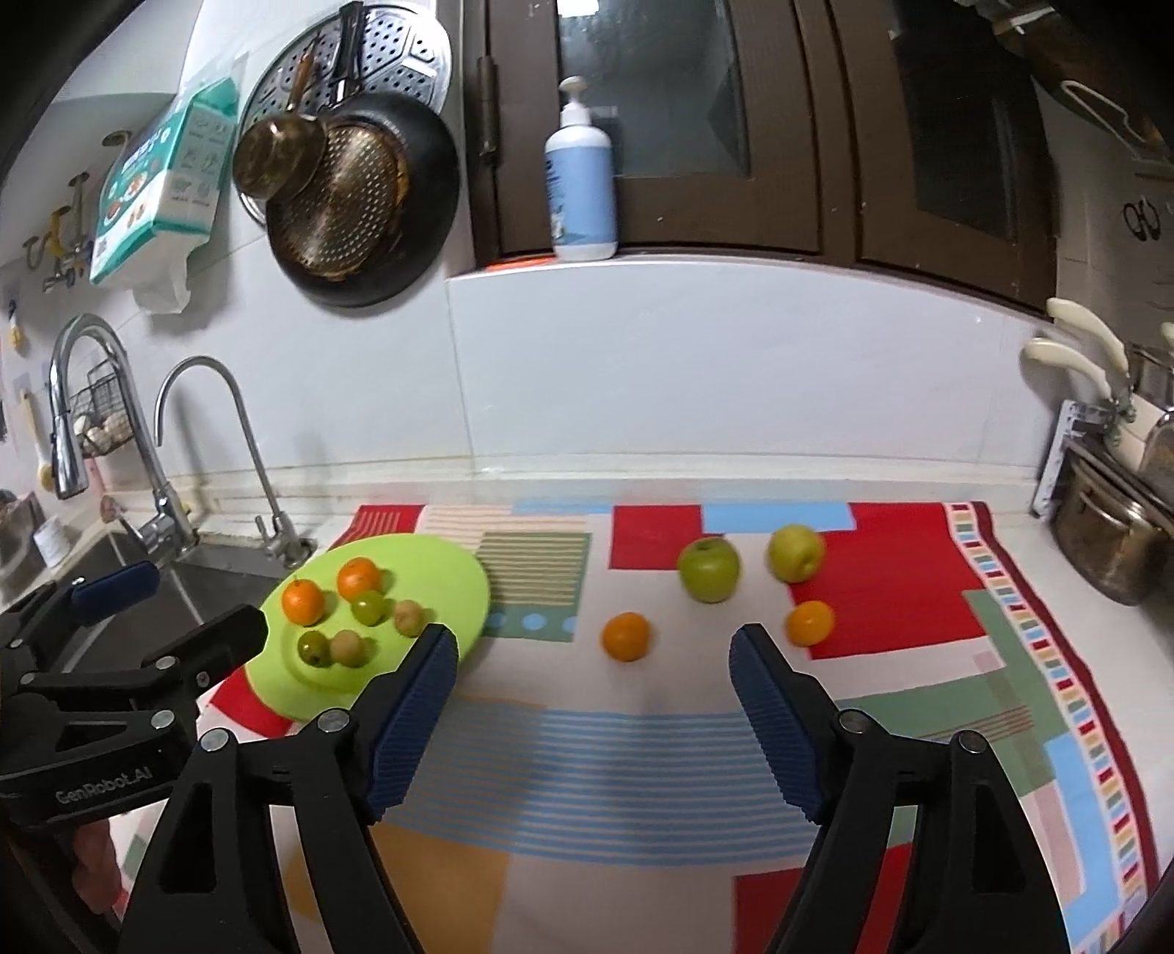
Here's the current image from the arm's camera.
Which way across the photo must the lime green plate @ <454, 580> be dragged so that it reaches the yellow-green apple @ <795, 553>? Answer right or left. right
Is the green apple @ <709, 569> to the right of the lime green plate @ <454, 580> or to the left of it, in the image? right
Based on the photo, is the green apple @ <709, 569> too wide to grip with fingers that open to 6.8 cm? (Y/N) N
